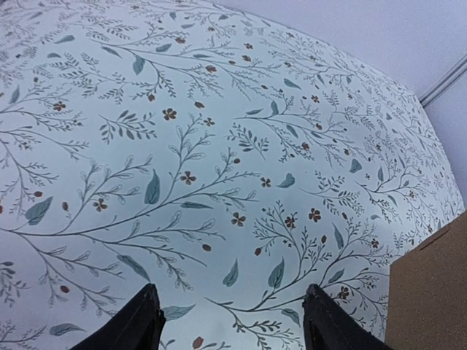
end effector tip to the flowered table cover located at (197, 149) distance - 18 centimetres
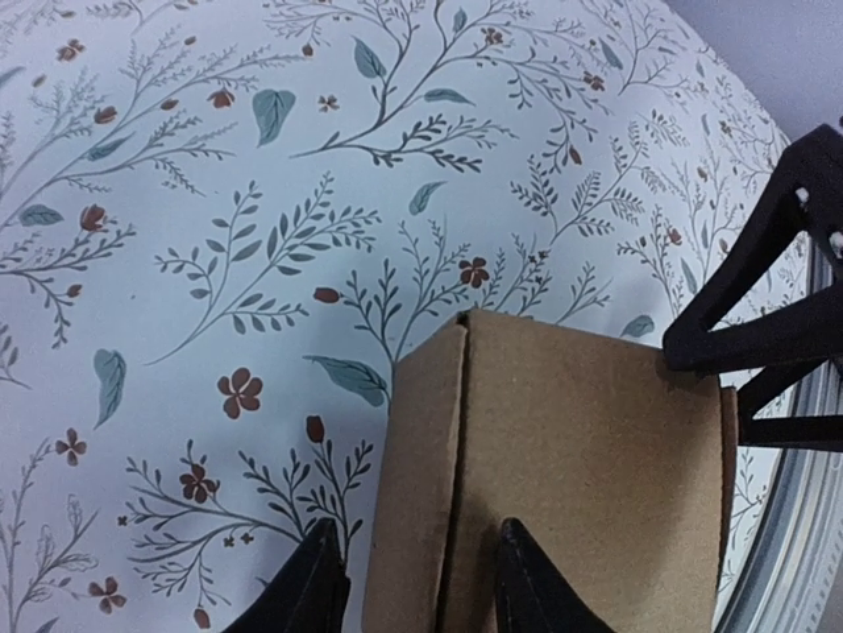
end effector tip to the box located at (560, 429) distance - 5 centimetres
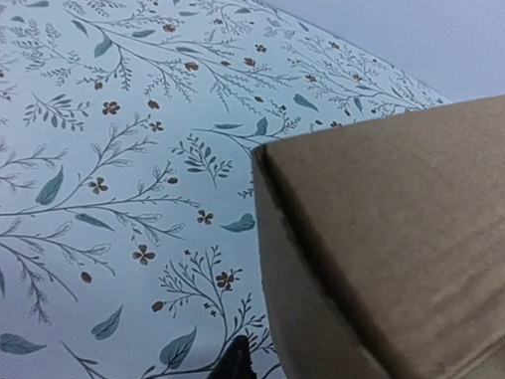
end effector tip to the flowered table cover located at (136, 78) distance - 29 centimetres
